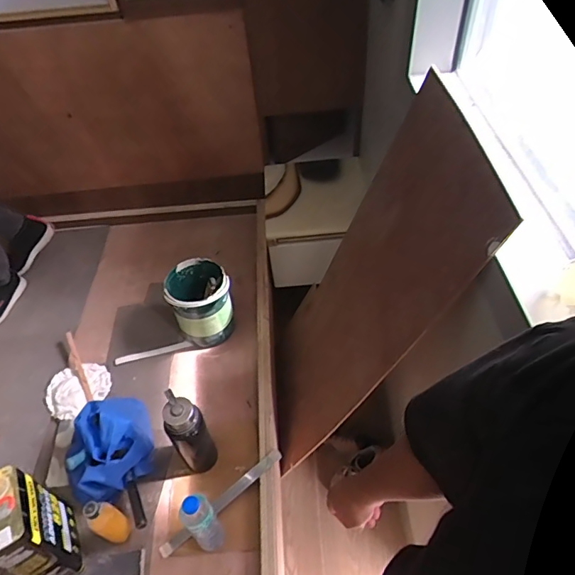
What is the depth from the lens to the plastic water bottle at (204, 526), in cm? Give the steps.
Edges: (188, 495), (213, 551)
Physical size parallel to the image plane ≈ 12.7 cm
Size in the image = √((213 − 188)² + (551 − 495)²) = 61 px
Focal length ≈ 450 px
Distance from the camera = focal length × physical size ÷ size in the image = 450 × 12.7 ÷ 61 = 93.7 cm
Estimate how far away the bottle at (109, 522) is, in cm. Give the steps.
Edges: (83, 506), (129, 537)
Physical size parallel to the image plane ≈ 11.7 cm
Size in the image = √((129 − 83)² + (537 − 506)²) = 55 px
Distance from the camera = focal length × physical size ÷ size in the image = 450 × 11.7 ÷ 55 = 95.7 cm
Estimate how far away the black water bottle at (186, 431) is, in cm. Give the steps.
Edges: (169, 388), (204, 472)
Physical size parallel to the image plane ≈ 20.9 cm
Size in the image = √((204 − 169)² + (472 − 388)²) = 91 px
Distance from the camera = focal length × physical size ÷ size in the image = 450 × 20.9 ÷ 91 = 103.4 cm
